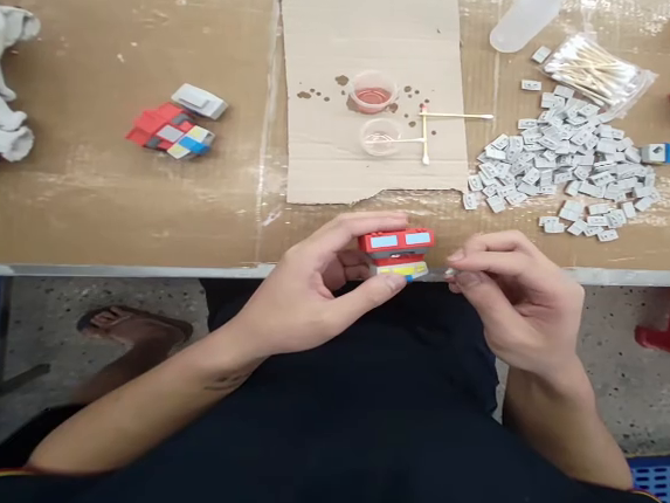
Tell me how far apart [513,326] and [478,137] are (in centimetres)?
20.9

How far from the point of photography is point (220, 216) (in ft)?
1.051

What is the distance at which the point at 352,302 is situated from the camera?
0.748 feet

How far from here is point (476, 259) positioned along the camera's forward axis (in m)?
0.200

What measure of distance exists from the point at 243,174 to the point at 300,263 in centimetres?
13.4

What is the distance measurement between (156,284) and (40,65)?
0.914 metres

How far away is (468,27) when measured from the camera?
275 millimetres

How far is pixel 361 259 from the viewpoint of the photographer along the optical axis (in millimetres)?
273

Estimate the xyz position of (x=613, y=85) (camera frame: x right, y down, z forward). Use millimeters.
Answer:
(252, -196, 269)

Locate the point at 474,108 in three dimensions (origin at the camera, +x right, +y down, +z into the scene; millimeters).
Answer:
(125, -170, 292)

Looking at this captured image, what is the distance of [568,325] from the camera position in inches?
8.27

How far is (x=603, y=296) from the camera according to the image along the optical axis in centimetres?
109.9

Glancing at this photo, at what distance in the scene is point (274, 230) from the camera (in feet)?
1.054

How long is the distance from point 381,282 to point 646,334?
1304 mm

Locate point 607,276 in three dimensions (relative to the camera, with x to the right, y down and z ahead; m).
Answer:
(0.260, 0.033, 0.328)

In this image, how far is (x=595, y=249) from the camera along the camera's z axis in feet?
1.045

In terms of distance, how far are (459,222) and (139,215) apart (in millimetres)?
267
